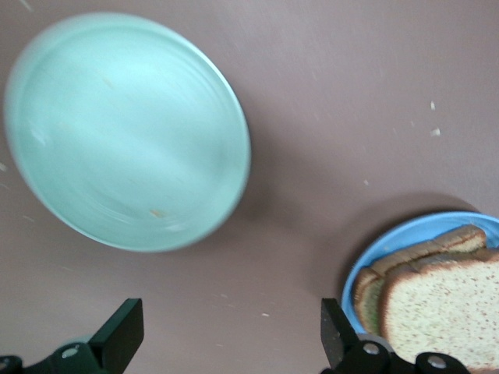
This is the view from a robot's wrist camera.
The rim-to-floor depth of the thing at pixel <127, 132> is 1.3 centimetres.
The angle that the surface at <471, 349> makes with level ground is 5 degrees.
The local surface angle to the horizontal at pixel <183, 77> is 11 degrees.
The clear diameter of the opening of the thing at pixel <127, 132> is 19.2 centimetres.
